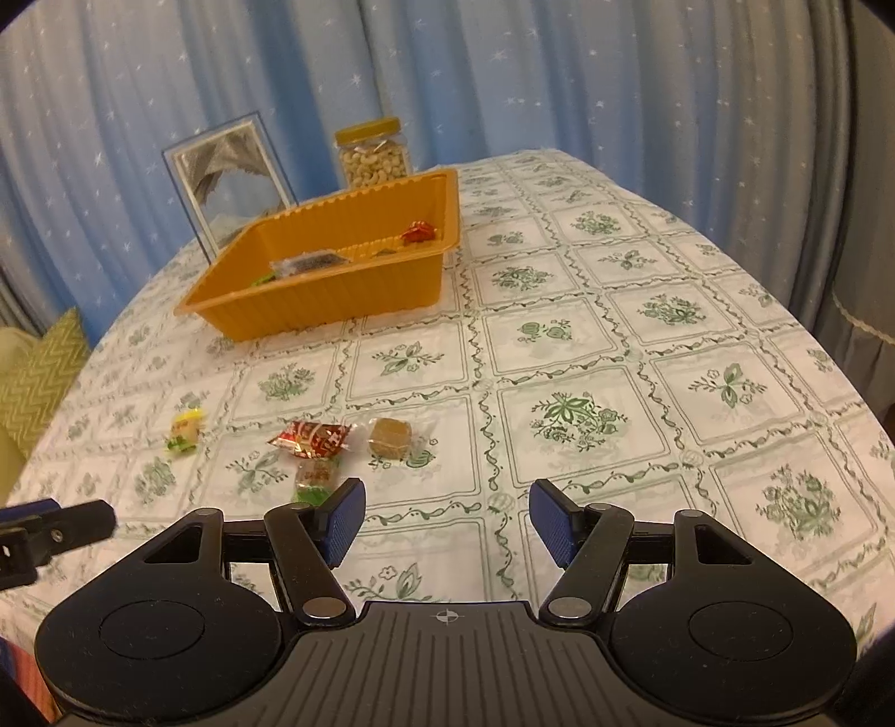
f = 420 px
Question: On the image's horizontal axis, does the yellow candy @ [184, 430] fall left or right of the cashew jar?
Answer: Left.

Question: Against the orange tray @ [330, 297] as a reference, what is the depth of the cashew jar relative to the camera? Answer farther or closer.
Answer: Farther.

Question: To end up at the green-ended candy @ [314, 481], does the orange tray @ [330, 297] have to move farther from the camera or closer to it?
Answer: Closer.

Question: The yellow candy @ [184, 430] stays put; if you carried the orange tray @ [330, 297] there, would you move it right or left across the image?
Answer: Left.

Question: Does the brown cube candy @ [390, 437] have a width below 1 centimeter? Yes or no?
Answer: No.

